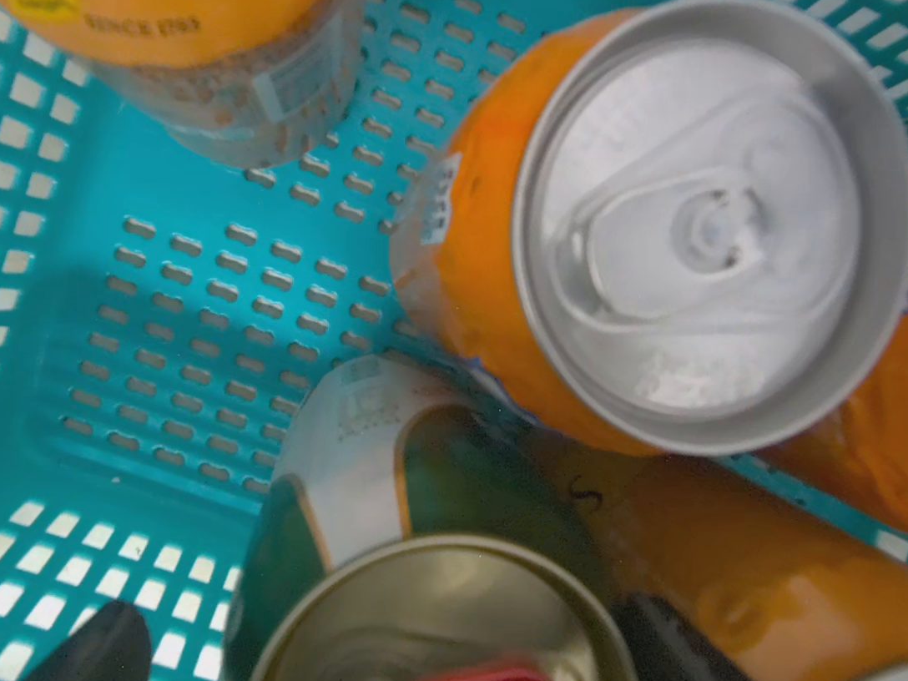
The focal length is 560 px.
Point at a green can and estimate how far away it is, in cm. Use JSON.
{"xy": [422, 568], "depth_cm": 7.8}
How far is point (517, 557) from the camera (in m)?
0.079
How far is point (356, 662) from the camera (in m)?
0.078
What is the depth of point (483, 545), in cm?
7.9
